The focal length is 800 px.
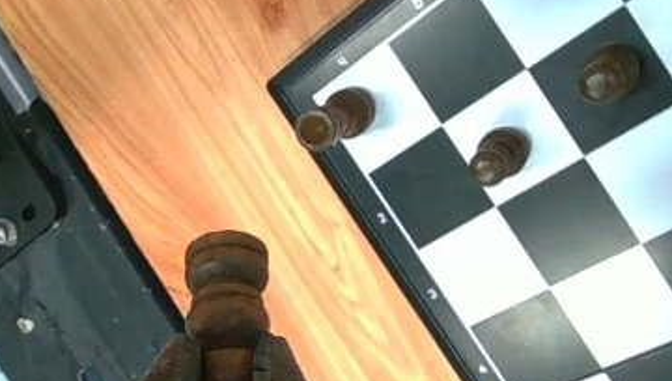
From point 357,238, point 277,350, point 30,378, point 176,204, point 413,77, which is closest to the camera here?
point 277,350

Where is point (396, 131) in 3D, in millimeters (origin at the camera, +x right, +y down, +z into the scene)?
(19, -19, 272)

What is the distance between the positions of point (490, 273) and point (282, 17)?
0.12 metres

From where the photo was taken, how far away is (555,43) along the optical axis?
245 millimetres

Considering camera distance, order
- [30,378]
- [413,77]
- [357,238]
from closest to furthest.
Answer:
[413,77], [357,238], [30,378]

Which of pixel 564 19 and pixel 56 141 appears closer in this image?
pixel 564 19

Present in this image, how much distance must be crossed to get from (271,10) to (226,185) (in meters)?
0.07

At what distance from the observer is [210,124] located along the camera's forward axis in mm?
319

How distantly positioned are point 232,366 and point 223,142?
191mm

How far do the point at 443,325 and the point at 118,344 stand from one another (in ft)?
0.55

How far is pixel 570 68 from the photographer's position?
0.804ft

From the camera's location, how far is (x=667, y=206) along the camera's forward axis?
0.24m

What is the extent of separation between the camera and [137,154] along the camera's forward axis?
1.105 feet

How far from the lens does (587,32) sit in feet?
0.79

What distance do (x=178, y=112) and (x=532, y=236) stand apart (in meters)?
0.15

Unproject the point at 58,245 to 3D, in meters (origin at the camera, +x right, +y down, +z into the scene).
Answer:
(-0.131, 0.026, 0.367)

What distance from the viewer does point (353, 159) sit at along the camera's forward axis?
11.05 inches

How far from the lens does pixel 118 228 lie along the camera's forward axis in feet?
1.16

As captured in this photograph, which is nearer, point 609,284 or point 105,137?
point 609,284

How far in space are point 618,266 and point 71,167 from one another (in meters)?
0.23

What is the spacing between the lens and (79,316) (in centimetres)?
37.4

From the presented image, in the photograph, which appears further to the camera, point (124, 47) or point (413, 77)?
point (124, 47)

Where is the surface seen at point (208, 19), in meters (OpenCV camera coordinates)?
(-0.049, -0.064, 0.307)
